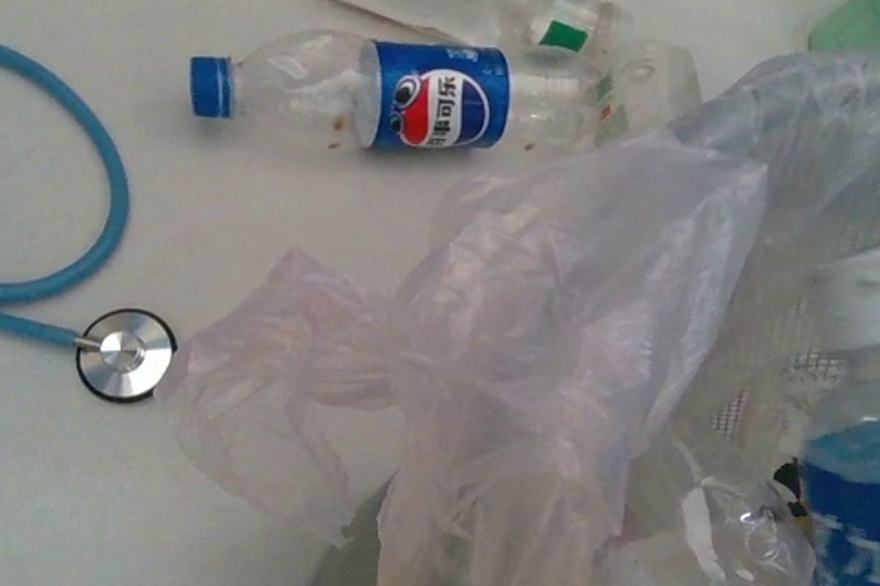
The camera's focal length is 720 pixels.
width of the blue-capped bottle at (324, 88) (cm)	5.4
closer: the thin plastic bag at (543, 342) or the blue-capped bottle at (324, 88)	thin plastic bag
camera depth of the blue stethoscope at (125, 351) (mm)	341
